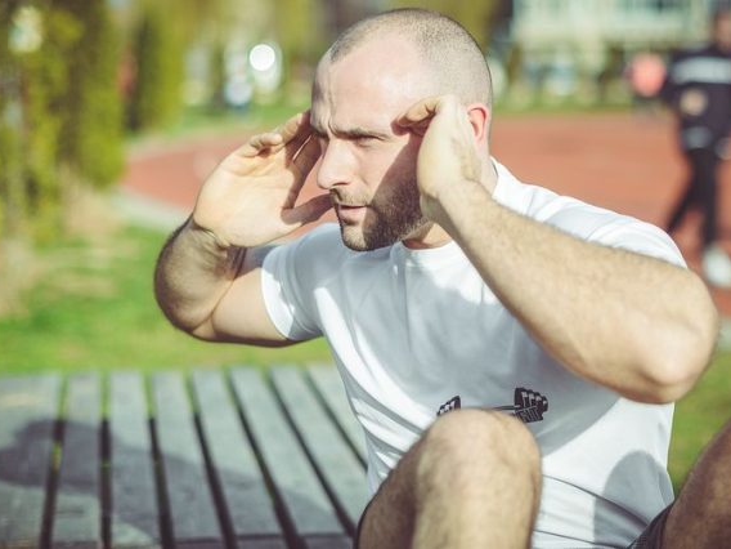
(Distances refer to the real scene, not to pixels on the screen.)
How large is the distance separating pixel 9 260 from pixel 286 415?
372 cm

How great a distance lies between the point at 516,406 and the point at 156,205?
11.2 m

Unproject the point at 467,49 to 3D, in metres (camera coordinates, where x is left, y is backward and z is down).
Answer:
(-0.23, -2.36, -0.51)

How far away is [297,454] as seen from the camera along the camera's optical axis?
12.4ft

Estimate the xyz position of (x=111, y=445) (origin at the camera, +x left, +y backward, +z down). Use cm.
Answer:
(93, -380, 63)

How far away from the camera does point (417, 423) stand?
2.28 metres

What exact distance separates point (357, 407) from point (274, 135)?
28.7 inches

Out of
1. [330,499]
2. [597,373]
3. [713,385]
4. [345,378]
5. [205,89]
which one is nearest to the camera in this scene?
[597,373]

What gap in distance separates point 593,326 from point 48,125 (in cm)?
659

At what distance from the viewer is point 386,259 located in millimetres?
2487

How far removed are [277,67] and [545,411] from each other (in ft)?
145

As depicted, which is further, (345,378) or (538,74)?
(538,74)

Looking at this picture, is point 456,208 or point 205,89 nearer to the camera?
point 456,208

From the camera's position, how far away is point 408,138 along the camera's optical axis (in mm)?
2301

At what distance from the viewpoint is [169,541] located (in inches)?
119

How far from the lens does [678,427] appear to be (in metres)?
5.18

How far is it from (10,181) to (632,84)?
37978 mm

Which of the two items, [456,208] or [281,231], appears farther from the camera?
[281,231]

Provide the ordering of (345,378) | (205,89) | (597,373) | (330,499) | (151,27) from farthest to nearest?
(205,89)
(151,27)
(330,499)
(345,378)
(597,373)

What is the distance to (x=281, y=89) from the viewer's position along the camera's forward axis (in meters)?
44.7

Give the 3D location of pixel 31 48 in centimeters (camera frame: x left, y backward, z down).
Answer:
(237, -733, -161)

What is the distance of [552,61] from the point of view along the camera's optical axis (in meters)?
68.7

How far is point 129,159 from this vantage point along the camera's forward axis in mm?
21194
